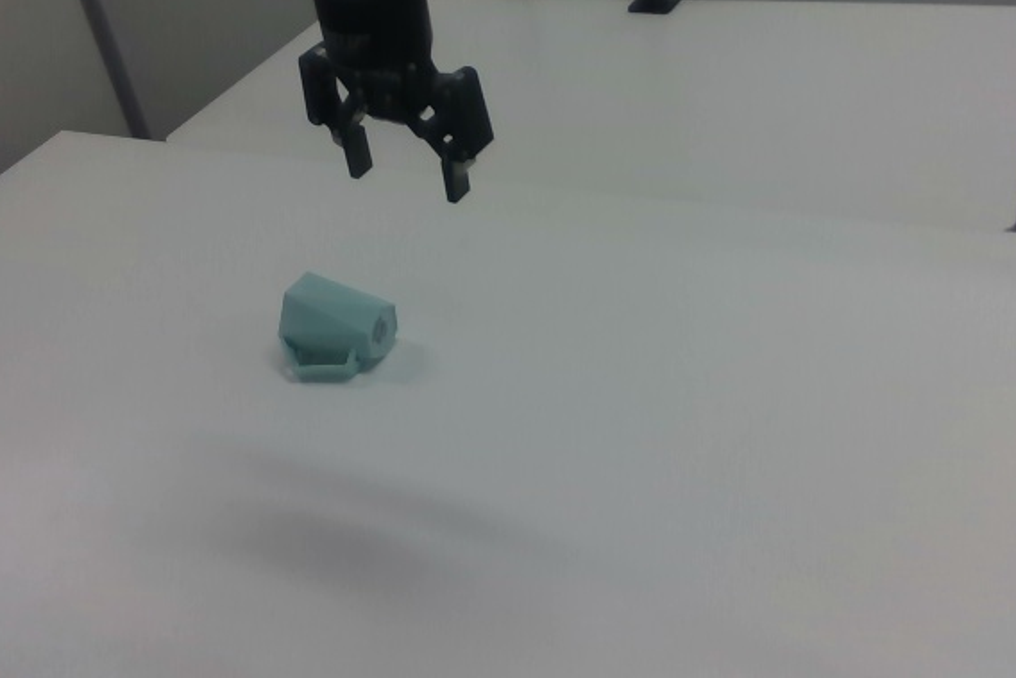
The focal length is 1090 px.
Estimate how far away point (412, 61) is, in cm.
72.5
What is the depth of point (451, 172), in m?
0.77
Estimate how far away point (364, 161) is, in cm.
82.9
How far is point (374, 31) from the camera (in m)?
0.70
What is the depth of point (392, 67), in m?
0.74
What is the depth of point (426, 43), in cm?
72.9
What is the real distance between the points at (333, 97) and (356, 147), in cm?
4.1
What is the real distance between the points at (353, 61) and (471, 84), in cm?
8.0
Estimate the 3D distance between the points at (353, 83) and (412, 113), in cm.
4.9
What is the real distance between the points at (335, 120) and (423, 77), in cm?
10.0
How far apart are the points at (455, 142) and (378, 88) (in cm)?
6.6
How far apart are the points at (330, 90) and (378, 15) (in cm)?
12.1
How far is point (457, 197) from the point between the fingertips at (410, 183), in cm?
4.9
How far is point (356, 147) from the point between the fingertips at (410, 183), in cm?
4.9
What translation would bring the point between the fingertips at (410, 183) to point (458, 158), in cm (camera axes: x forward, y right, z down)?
-5.5, 3.8, -1.4
